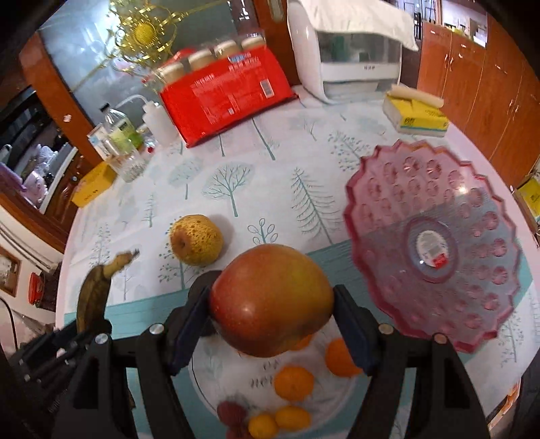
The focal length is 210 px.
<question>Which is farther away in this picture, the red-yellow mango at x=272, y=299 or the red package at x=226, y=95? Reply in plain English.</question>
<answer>Between the red package at x=226, y=95 and the red-yellow mango at x=272, y=299, the one that lies farther from the camera is the red package.</answer>
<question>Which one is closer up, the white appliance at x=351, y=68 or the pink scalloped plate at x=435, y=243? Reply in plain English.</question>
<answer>In the depth comparison of the white appliance at x=351, y=68 and the pink scalloped plate at x=435, y=243, the closer one is the pink scalloped plate.</answer>
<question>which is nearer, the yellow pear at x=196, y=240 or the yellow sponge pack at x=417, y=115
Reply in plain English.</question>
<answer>In the depth comparison of the yellow pear at x=196, y=240 and the yellow sponge pack at x=417, y=115, the closer one is the yellow pear.</answer>
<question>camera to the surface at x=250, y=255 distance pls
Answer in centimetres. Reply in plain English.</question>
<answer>The picture puts the surface at x=250, y=255 at a depth of 10.0 centimeters.</answer>
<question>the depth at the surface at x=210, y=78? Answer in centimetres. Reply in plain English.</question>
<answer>Measured from the camera, the surface at x=210, y=78 is 32.8 centimeters away.</answer>
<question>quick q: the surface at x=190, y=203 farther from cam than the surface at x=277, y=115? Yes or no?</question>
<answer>no</answer>
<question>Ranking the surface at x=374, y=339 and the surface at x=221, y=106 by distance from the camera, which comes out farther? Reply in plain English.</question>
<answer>Of the two, the surface at x=374, y=339 and the surface at x=221, y=106, the farther is the surface at x=221, y=106.</answer>
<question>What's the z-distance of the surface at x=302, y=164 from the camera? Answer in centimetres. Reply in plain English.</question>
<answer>The surface at x=302, y=164 lies at roughly 32.8 centimeters from the camera.</answer>
